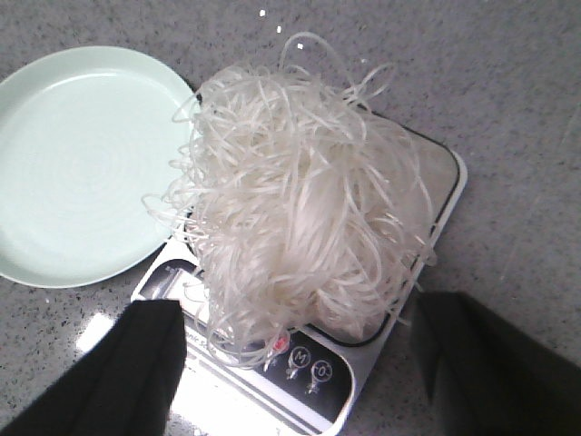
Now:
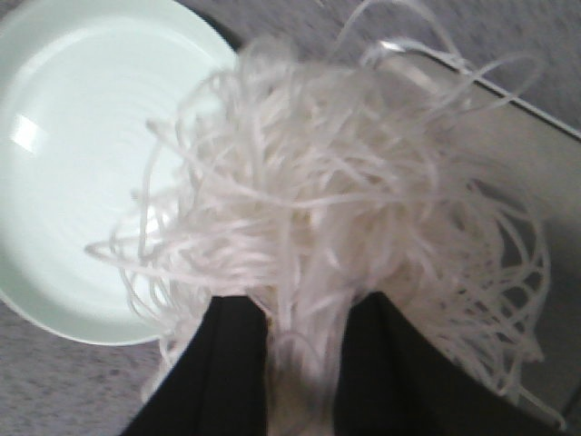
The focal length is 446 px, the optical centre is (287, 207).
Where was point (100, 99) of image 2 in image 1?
[90, 122]
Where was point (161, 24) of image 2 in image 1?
[139, 73]
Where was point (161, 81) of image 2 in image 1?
[137, 110]
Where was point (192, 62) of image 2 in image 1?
[160, 97]
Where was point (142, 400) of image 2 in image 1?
hidden
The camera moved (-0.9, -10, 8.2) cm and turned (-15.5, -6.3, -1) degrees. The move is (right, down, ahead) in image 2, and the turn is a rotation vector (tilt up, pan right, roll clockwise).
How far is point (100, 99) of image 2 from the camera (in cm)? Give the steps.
Match in image 1: (90, 122)
Lens distortion: small
Corrected for the turn = (90, 122) rotated by (15.5, 6.3, 1) degrees = (134, -10)
Disparity in y = -10 - 99 = -109 px
Pixels from centre = -10 - 207 = -217 px
Depth = (focal length * move down - pixels from centre * move ahead) / disparity = (446 * (-10) - (-217) * 8.2) / (-109) = (-4460 - (-1779.4)) / (-109) = -2680.6 / (-109) = 24.6 cm
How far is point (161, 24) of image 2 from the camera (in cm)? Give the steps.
Match in image 1: (139, 73)
Lens distortion: small
Corrected for the turn = (139, 73) rotated by (15.5, 6.3, 1) degrees = (180, -70)
Disparity in y = -70 - 24 = -94 px
Pixels from centre = -70 - 207 = -277 px
Depth = (focal length * move down - pixels from centre * move ahead) / disparity = (446 * (-10) - (-277) * 8.2) / (-94) = (-4460 - (-2271.4)) / (-94) = -2188.6 / (-94) = 23.3 cm
